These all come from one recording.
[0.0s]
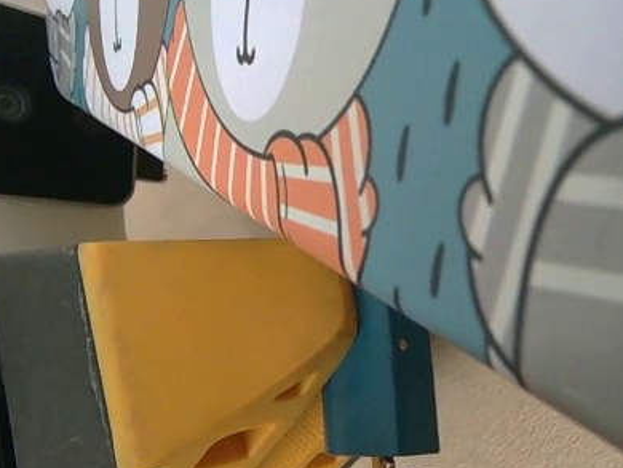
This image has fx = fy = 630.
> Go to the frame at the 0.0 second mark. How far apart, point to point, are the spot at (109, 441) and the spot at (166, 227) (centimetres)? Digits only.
26.5
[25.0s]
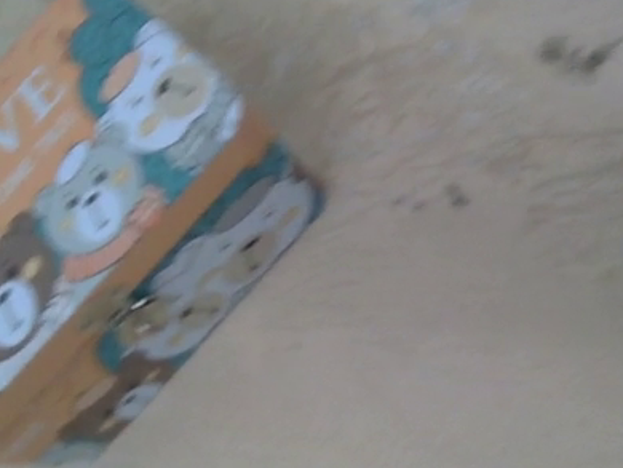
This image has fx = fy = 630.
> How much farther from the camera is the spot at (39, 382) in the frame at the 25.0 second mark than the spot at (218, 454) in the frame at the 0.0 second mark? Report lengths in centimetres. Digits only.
13.9
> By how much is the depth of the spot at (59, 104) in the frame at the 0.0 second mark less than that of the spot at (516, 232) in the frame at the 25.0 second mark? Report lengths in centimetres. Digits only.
7.8
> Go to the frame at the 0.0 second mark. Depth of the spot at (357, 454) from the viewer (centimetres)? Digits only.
9.0
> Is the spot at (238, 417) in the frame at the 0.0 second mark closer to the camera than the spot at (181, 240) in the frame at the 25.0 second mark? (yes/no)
yes
